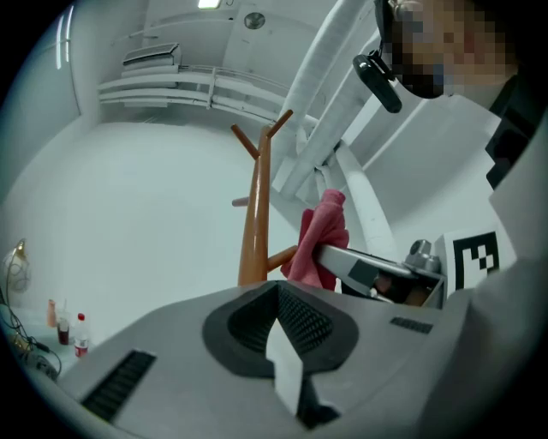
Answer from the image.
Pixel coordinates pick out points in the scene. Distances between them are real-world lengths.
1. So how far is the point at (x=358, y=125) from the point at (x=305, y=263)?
Approx. 862 millimeters
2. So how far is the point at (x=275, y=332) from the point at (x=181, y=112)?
Approx. 2416 millimeters
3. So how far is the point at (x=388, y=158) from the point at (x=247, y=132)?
Approx. 1475 millimeters
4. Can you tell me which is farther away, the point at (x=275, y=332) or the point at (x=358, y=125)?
The point at (x=358, y=125)
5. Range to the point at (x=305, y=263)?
Approx. 133 millimeters
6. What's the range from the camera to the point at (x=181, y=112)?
Approx. 1208 millimeters
